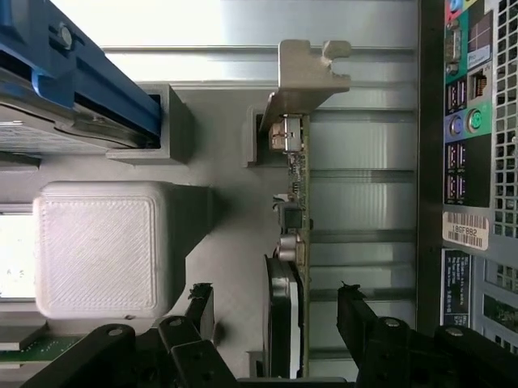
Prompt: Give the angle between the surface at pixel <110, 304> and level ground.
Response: 6 degrees

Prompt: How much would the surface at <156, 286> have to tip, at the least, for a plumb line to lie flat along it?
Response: 61 degrees

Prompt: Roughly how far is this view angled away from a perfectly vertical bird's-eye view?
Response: 3 degrees

